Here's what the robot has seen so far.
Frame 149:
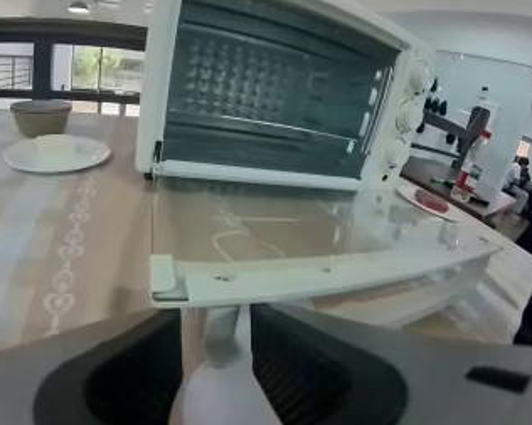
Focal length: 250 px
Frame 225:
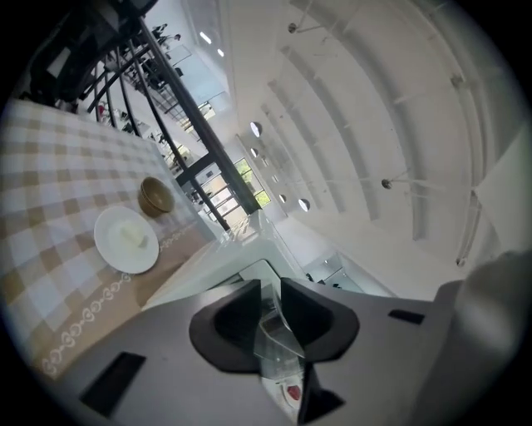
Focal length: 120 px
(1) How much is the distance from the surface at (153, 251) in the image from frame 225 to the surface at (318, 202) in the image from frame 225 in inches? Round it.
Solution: I'd say 237 inches.
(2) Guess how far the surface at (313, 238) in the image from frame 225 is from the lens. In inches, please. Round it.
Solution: Close to 187 inches.
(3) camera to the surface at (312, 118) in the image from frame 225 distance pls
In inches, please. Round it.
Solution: I'd estimate 121 inches.
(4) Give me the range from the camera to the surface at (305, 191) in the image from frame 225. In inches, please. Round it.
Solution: Maybe 230 inches.
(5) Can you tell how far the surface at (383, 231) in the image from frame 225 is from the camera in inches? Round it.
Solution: Roughly 112 inches from the viewpoint.
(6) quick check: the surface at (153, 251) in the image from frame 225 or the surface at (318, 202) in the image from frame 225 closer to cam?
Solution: The surface at (153, 251) in the image from frame 225.
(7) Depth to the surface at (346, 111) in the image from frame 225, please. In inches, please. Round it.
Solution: Roughly 81 inches from the viewpoint.
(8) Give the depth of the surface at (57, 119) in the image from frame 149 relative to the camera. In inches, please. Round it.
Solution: Close to 12 inches.
